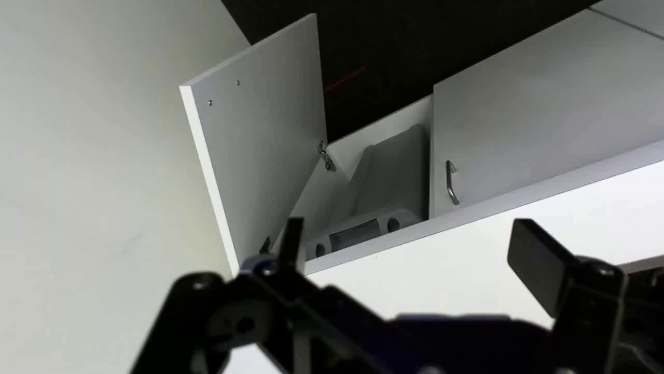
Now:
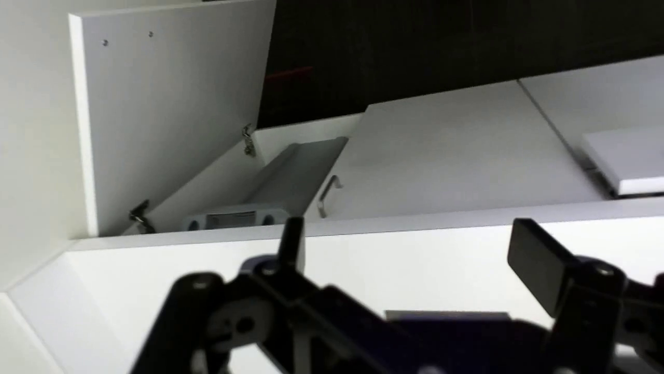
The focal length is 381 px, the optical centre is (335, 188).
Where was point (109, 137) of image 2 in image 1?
[230, 188]
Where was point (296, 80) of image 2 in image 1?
[352, 85]
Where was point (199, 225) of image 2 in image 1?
[325, 248]
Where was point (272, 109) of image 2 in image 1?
[335, 120]
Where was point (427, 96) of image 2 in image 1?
[493, 57]
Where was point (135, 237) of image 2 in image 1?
hidden
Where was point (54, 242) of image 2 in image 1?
hidden
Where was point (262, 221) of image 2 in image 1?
[386, 227]
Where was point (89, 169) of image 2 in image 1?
[222, 221]
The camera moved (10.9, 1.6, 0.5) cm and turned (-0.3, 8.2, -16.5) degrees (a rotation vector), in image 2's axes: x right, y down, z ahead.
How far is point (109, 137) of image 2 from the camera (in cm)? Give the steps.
In image 1: (230, 188)
Lens distortion: small
Corrected for the turn = (230, 188) rotated by (0.3, -8.2, 16.5) degrees = (174, 147)
Shift in x = 174 - 109 = 65 px
Pixels from centre = 174 - 335 = -161 px
Depth = (focal length × move right - pixels from centre × move ahead) / shift = (381 × 10.9 - (-161) × 0.5) / 65 = (4152.9 - (-80.5)) / 65 = 4233.4 / 65 = 65.1 cm
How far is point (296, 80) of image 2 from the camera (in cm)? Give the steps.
In image 1: (352, 85)
Lens distortion: small
Corrected for the turn = (352, 85) rotated by (0.3, -8.2, 16.5) degrees = (327, 84)
Shift in x = 327 - 296 = 31 px
Pixels from centre = 327 - 335 = -8 px
Depth = (focal length × move right - pixels from centre × move ahead) / shift = (381 × 10.9 - (-8) × 0.5) / 31 = (4152.9 - (-4)) / 31 = 4156.9 / 31 = 134.1 cm
